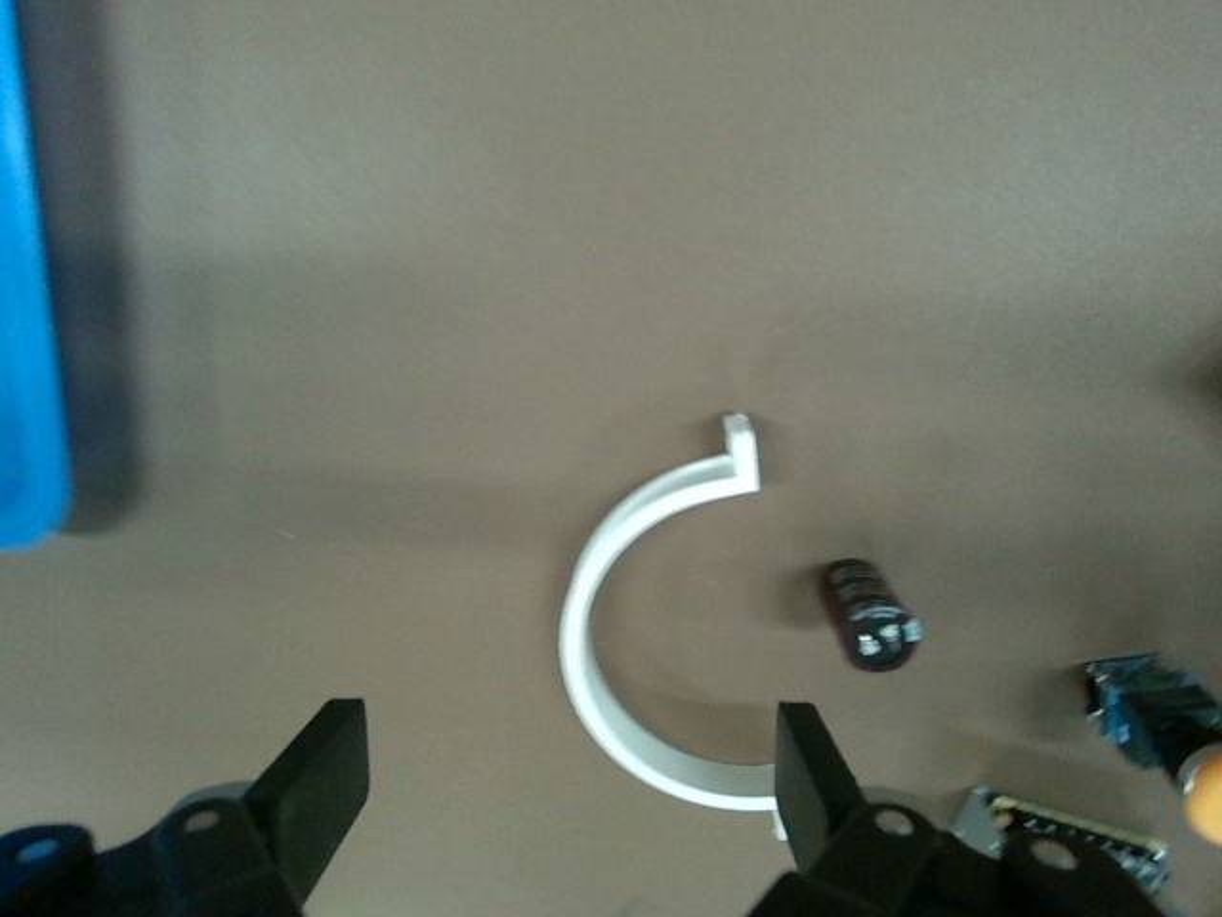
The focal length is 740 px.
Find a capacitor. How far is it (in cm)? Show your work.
Position in the image: (867, 612)
Edge pixels: (837, 636), (892, 593)
Size in pixels = sqrt((892 - 837)**2 + (636 - 593)**2) = 70 px
Physical size ~ 2.7 cm
Depth = focal length * physical size / size in pixels = 740 * 2.7 / 70 = 28.5 cm
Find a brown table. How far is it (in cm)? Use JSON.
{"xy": [573, 230], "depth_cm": 28.9}
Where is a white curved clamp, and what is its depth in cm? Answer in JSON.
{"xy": [583, 660], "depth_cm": 31.7}
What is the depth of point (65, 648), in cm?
35.8
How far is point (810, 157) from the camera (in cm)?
27.6
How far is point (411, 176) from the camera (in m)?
0.287
